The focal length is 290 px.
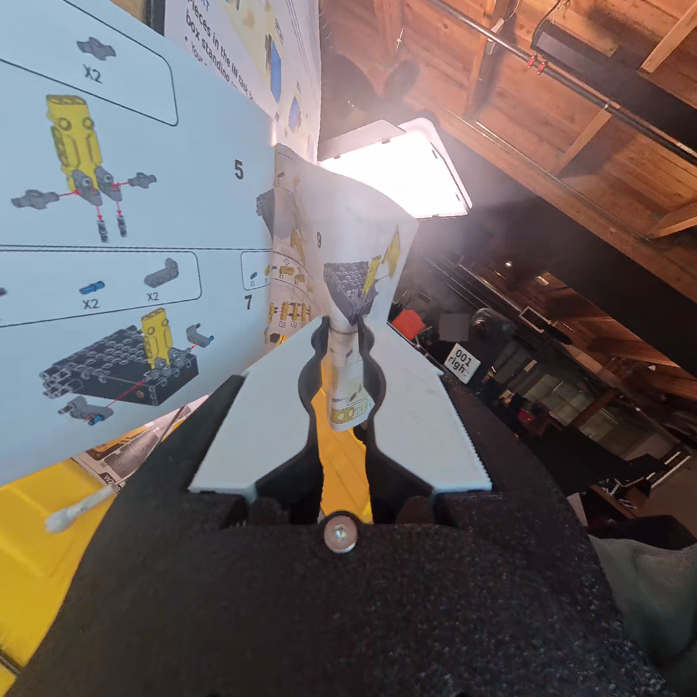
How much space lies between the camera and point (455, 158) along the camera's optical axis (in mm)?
3925

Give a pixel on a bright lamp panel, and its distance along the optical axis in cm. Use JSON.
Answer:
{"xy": [399, 170], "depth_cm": 51.9}

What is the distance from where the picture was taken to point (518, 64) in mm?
2764

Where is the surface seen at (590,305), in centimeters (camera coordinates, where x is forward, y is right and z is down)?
(486.2, 402.9, -71.5)

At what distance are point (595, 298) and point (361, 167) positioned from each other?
429.5cm

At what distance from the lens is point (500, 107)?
3314 mm

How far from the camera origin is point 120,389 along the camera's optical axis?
99mm

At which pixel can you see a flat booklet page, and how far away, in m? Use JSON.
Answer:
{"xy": [132, 226], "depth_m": 0.095}

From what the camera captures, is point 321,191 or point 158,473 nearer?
point 158,473

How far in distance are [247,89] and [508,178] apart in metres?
4.47

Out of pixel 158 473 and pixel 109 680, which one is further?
pixel 158 473

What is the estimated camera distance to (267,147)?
0.492 ft

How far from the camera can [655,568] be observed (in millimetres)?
294

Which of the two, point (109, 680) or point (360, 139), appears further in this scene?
point (360, 139)

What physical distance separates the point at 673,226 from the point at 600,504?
2.75 metres

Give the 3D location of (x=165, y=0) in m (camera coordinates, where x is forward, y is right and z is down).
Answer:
(0.108, -0.068, -0.129)

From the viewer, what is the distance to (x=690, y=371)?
337.0 centimetres

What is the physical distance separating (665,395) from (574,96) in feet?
16.11

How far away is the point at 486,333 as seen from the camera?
30.5 cm
